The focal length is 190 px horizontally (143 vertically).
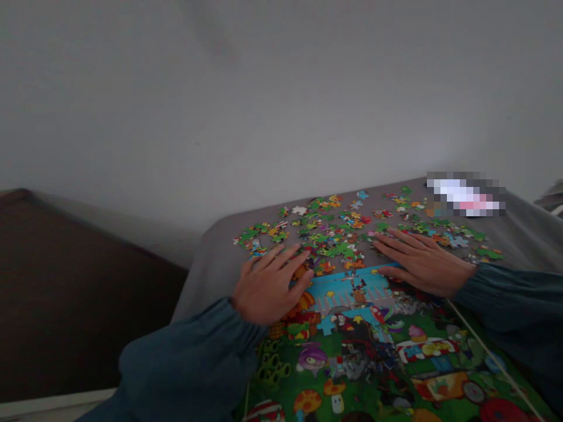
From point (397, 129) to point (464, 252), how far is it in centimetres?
102.7

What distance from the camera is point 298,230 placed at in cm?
40.8

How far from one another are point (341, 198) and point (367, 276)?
25.7 cm

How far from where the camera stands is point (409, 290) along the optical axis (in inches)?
9.53

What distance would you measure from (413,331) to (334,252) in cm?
17.8

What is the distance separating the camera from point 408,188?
41.6 cm

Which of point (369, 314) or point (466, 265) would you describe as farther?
point (369, 314)

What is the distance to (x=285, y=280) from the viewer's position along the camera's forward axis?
0.263m

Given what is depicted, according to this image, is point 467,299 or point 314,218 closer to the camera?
point 467,299

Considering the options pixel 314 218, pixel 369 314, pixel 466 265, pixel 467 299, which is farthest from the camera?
pixel 314 218

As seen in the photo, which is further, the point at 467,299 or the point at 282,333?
the point at 282,333

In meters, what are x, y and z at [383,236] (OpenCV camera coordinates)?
(0.192, 0.065, 0.320)

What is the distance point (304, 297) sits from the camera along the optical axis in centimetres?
28.7

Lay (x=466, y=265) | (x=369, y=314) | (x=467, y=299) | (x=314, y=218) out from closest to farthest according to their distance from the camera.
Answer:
(x=467, y=299) < (x=466, y=265) < (x=369, y=314) < (x=314, y=218)

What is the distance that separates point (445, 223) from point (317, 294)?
29.8cm

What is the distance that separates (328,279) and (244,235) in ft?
0.726

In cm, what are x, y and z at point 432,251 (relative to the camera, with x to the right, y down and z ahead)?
(22.2, 8.0, 23.7)

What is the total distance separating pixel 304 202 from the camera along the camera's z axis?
0.474 metres

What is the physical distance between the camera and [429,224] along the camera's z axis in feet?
1.035

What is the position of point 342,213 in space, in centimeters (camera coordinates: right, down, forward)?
(14.2, 0.8, 41.4)

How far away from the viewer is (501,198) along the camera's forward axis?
11.57 inches

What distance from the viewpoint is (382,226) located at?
1.148 ft

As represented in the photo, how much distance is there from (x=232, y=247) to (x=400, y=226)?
347mm
